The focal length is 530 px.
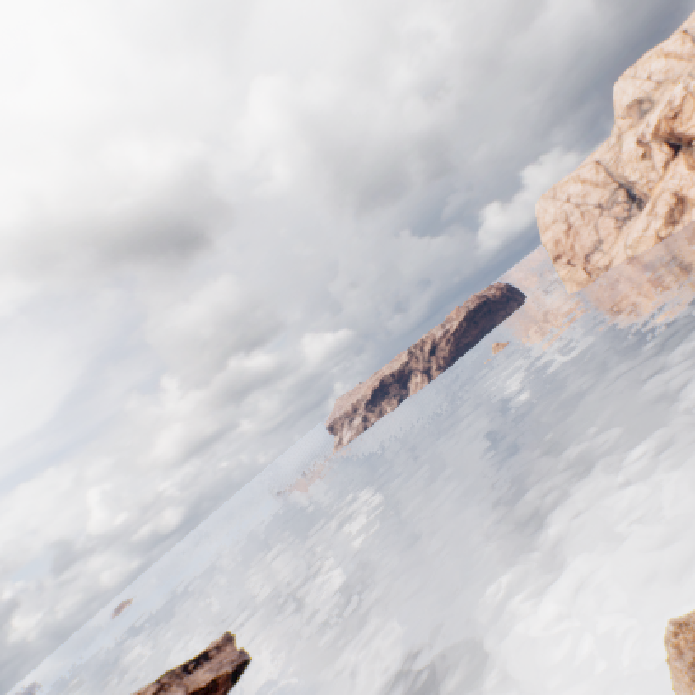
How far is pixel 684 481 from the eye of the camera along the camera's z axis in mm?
41509

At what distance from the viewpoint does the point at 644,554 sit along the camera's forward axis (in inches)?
1482

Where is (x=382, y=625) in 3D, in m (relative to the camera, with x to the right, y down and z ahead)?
(4.27, 31.82, 58.40)

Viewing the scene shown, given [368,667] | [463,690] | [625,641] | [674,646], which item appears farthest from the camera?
[368,667]

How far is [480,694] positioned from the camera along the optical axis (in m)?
37.7

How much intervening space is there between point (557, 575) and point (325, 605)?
44027 millimetres

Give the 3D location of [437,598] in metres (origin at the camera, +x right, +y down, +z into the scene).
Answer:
(9.85, 27.12, 54.65)

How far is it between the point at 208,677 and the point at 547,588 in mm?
57496

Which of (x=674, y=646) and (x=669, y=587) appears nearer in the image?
(x=674, y=646)

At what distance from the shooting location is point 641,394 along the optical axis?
61155 millimetres

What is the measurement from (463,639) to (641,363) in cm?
4558

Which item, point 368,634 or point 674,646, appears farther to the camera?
point 368,634

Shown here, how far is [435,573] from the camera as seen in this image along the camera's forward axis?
5983 cm

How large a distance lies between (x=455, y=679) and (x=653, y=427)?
32.1 metres

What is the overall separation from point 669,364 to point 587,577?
114 ft

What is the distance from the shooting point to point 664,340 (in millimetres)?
70501

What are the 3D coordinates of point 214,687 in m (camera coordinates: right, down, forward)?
(-18.72, 49.14, 75.21)

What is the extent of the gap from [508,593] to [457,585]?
8905 mm

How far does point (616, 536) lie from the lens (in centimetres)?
4184

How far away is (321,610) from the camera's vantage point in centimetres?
7607

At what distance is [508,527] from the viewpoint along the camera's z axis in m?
56.7

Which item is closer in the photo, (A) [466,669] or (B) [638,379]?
(A) [466,669]

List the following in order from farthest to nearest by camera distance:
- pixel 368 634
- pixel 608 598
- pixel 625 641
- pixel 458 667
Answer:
1. pixel 368 634
2. pixel 458 667
3. pixel 608 598
4. pixel 625 641
